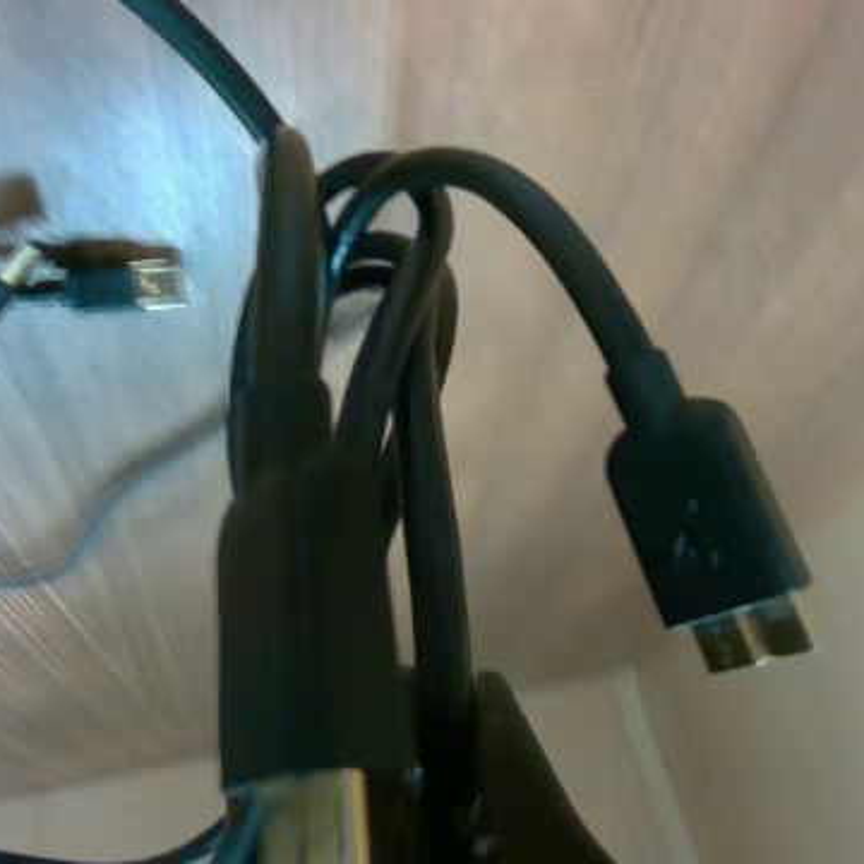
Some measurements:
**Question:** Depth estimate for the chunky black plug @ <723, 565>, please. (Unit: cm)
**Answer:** 8.1 cm

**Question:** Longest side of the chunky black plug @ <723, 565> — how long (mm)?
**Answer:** 27 mm

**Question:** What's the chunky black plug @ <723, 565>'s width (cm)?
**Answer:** 1.5 cm

